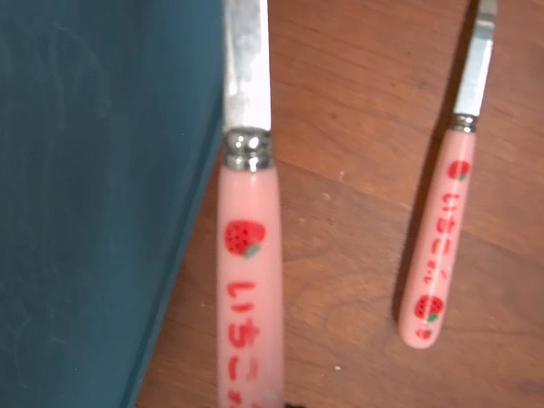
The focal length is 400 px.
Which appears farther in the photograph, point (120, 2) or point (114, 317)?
point (114, 317)

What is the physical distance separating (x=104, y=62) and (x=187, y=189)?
55 mm

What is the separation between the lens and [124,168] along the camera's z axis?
6.29 inches

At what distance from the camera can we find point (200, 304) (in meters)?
0.17

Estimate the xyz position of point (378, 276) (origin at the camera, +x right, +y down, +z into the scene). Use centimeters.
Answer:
(4.2, 2.7, 16.5)

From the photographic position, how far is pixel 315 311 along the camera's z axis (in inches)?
6.73

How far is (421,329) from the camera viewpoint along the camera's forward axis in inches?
6.15

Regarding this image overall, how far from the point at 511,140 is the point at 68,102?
0.17 metres

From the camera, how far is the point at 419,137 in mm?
151

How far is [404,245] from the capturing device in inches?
6.35

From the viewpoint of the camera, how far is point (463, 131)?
14.2 cm

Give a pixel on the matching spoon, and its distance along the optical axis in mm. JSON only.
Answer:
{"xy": [489, 11], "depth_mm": 136}

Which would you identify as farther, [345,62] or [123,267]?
[123,267]

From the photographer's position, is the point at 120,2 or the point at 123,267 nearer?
the point at 120,2

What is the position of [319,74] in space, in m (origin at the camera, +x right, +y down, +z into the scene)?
(0.017, -0.045, 0.147)

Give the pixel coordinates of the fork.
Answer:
(246,86)

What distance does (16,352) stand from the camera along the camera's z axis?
0.19 meters

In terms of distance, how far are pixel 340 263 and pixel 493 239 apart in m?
0.06

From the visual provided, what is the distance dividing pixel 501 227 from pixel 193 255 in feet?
0.40
